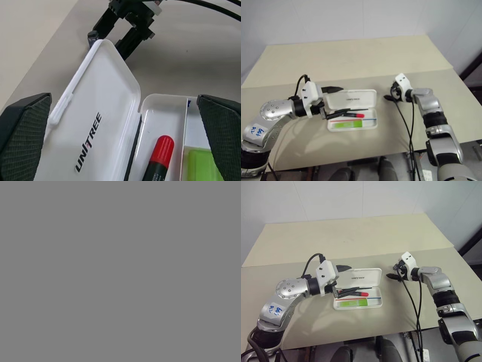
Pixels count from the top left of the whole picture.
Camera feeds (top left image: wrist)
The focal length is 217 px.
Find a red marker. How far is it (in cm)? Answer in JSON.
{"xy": [152, 171], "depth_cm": 19.0}
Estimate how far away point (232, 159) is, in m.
0.074
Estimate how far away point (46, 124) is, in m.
0.096
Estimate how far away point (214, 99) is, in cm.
9.1
